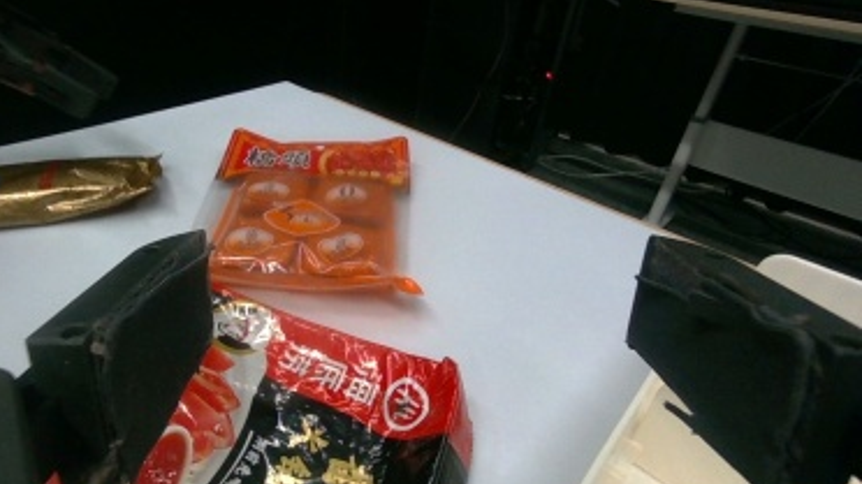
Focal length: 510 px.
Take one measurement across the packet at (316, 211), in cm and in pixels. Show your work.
Real span ≈ 14.5 cm
Endpoints: (225, 208), (394, 215)
Span in pixels = √((394 - 225)² + (215 - 208)²) = 169 px
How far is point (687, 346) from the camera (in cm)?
7.8
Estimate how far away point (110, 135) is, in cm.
55.3
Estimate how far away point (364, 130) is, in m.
0.62
